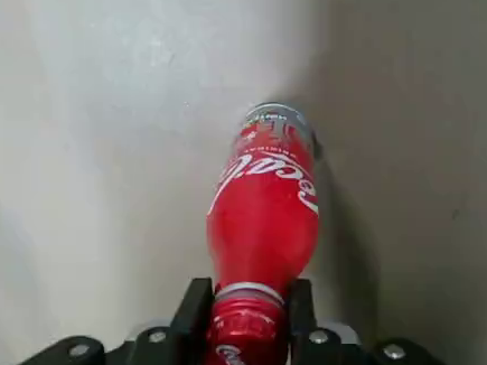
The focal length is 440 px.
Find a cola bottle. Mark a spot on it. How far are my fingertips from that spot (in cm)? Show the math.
Where the fingertips would meet: at (252, 302), depth ≈ 15.6 cm
Cola bottle: at (261, 213), depth ≈ 17.6 cm
Ahead = object depth − fingertip depth = 17.6 − 15.6 = 2.0 cm
Right of the fingertips ≈ 0.3 cm
Down from the fingertips ≈ -3.0 cm
Straight-line distance = √(ahead² + right² + down²) = √(2.0² + 0.3² + (-3.0)²) = 3.6 cm
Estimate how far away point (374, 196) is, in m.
0.308
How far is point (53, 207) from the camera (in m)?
0.340
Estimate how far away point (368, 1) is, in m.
0.255
